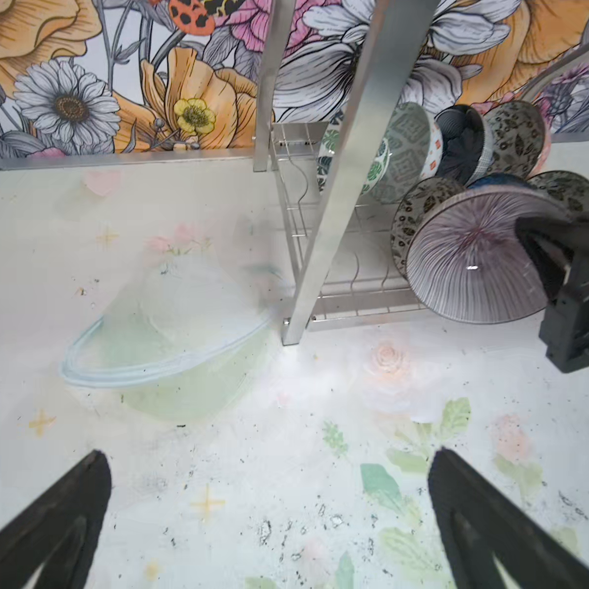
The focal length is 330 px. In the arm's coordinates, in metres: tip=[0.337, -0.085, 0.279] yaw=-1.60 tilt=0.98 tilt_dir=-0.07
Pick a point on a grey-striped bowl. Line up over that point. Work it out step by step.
Grey-striped bowl: at (471, 265)
Where the gripper would land: (252, 482)
Gap right in the picture ≈ 0.184 m
Gap up in the picture ≈ 0.150 m
Picture right, in the arm's axes = (cos(yaw), sin(yaw)) = (cos(-1.60), sin(-1.60)) = (-0.029, -1.000)
Picture up, in the arm's axes = (-sin(yaw), cos(yaw)) = (1.000, -0.029)
Move = gap right * picture right + gap up * picture up = 0.184 * (-0.029, -1.000) + 0.150 * (1.000, -0.029) = (0.145, -0.188) m
Goal = tip + move = (0.337, -0.085) + (0.145, -0.188) = (0.482, -0.273) m
Length of the move = sqrt(0.145^2 + (-0.188)^2) = 0.237 m
Already lined up (within 0.02 m)? 0.237 >= 0.02, so no
